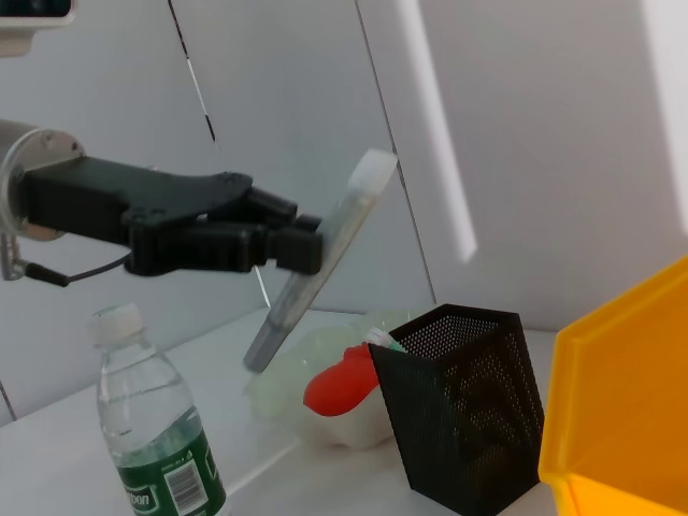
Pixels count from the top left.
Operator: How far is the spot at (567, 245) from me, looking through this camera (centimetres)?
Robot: Roughly 60.0 centimetres.
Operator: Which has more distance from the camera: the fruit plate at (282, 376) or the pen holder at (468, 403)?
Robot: The fruit plate.
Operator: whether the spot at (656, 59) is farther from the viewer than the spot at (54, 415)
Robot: No.
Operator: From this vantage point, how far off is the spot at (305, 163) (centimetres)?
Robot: Roughly 87.2 centimetres.
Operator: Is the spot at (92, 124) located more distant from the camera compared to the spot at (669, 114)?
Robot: Yes.
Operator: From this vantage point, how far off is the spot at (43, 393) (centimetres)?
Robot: Roughly 91.1 centimetres.
